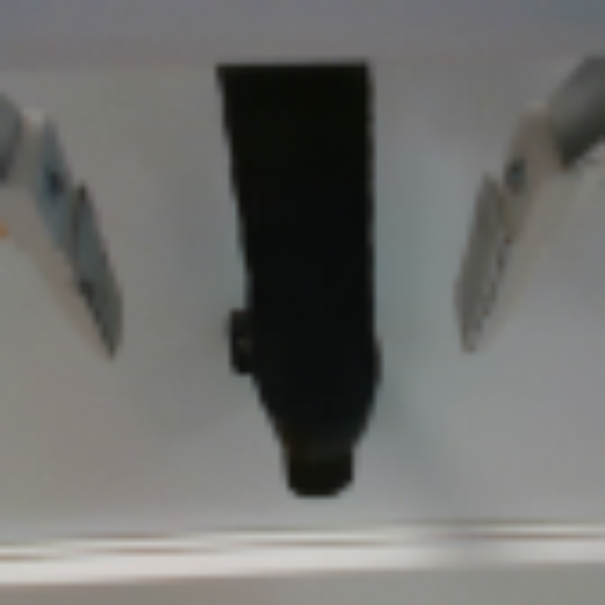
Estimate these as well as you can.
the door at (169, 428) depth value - 31.5 centimetres
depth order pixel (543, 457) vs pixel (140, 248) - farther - pixel (543, 457)
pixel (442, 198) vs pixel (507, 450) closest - pixel (442, 198)
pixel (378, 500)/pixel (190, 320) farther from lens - pixel (378, 500)
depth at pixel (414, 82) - 23.1 centimetres
